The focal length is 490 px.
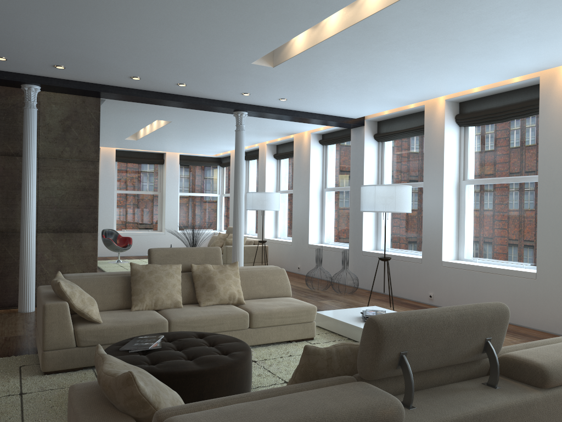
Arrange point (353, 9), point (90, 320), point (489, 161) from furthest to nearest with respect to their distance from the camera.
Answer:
point (489, 161)
point (353, 9)
point (90, 320)

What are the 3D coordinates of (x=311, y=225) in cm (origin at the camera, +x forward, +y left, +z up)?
(1023, -64, -31)

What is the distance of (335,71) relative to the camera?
5717 mm

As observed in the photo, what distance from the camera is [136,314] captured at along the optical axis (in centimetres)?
441

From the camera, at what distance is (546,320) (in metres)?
5.64

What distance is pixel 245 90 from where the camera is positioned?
22.0 ft

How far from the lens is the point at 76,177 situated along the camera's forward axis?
266 inches

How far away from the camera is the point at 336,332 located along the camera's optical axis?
17.4ft

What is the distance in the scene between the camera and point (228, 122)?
9118 millimetres

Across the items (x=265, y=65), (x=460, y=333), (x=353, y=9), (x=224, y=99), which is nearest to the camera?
(x=460, y=333)

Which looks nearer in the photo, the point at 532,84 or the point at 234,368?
the point at 234,368

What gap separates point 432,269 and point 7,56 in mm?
6125

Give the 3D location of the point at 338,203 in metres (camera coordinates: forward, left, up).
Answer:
(9.87, -1.16, 0.15)

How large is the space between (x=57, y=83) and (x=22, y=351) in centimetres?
344

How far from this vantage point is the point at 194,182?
591 inches

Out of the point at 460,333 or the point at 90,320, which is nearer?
the point at 460,333

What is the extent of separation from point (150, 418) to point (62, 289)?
248 centimetres

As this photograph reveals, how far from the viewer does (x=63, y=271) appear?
6683 mm

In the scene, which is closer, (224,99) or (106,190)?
(224,99)

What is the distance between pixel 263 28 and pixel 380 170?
191 inches

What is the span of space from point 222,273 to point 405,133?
4.45 m

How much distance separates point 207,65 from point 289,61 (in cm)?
96

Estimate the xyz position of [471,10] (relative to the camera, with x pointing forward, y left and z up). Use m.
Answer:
(3.94, -1.54, 1.62)
